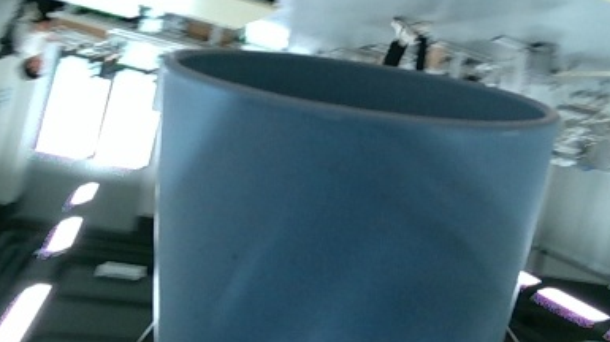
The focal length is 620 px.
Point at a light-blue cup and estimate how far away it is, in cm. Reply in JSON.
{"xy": [350, 205], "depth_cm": 9.7}
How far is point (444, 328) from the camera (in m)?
0.110
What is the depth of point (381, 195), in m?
0.097
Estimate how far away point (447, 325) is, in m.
0.110
